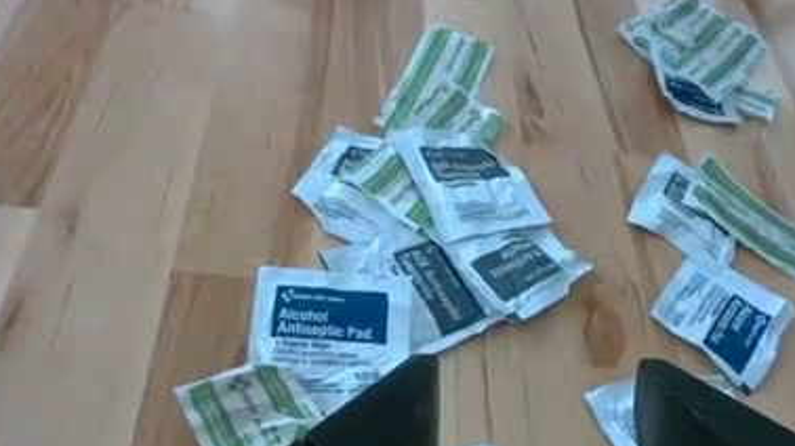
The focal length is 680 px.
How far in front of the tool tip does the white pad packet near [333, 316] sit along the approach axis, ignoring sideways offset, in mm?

112 mm

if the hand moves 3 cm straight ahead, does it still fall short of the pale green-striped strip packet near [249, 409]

yes

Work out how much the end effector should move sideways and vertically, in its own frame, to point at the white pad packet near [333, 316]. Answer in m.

0.06 m to the left, 0.03 m down

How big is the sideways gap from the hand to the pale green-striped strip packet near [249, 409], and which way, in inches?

3 in to the left

